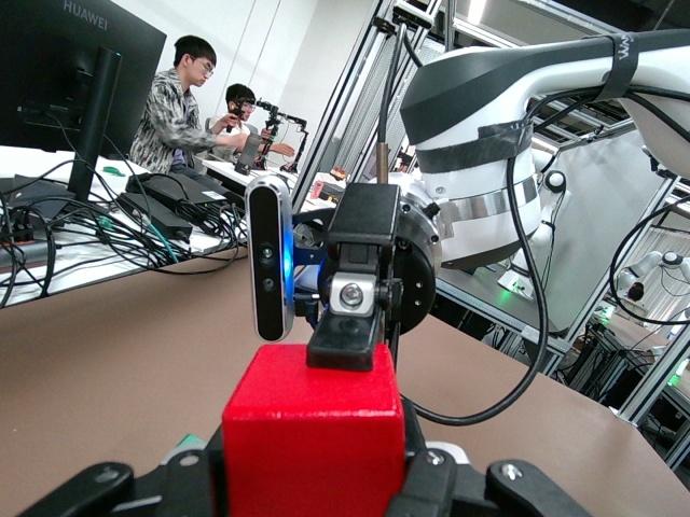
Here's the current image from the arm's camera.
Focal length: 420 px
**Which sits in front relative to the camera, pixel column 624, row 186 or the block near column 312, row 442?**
the block near column 312, row 442

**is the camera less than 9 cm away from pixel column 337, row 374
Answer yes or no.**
no

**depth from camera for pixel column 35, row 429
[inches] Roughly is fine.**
Approximately 16 in.

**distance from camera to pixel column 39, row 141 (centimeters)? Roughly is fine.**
Roughly 83 cm.

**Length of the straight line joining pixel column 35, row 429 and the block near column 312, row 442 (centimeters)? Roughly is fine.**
They're about 43 cm apart.

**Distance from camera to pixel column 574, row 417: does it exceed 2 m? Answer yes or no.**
no

